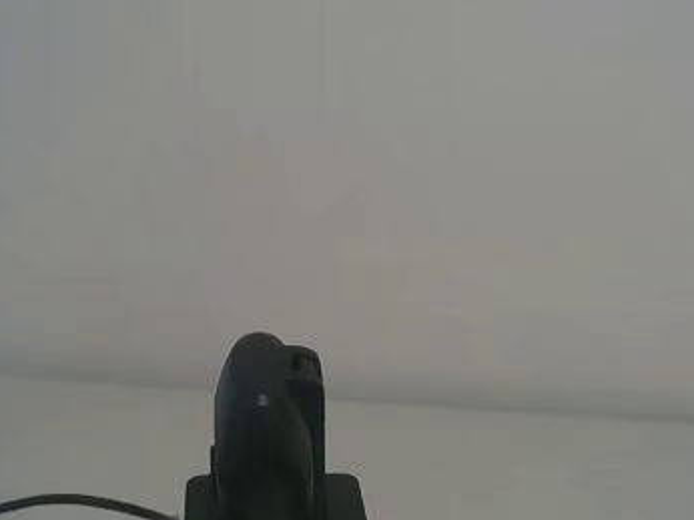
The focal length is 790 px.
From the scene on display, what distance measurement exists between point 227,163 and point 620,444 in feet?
1.217

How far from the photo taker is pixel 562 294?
2.052 feet

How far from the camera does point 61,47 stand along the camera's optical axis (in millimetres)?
671

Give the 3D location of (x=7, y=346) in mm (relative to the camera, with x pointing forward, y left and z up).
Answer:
(819, 371, -93)

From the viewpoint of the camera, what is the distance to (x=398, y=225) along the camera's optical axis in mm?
642

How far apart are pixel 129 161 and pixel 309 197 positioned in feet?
0.557

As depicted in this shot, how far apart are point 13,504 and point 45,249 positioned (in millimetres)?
292

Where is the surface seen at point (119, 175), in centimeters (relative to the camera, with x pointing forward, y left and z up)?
(70.0, 20.5, 7.6)

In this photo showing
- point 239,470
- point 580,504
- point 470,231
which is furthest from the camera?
point 470,231

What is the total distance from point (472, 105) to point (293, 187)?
0.155 metres

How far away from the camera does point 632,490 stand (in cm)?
51.4

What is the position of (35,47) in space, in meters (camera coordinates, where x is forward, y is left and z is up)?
(0.677, 0.273, 0.187)

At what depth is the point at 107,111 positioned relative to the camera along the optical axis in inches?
26.78

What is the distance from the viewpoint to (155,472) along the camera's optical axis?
1.898 feet

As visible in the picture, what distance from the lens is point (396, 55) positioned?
59.7 centimetres

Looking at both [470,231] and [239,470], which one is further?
[470,231]

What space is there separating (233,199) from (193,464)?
8.97 inches

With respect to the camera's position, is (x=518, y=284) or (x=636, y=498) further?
(x=518, y=284)

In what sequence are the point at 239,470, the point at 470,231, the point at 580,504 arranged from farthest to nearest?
the point at 470,231 > the point at 580,504 > the point at 239,470

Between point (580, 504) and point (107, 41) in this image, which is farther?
point (107, 41)

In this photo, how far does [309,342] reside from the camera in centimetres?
70.4

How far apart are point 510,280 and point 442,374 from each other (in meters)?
0.103

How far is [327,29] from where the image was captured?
603 millimetres
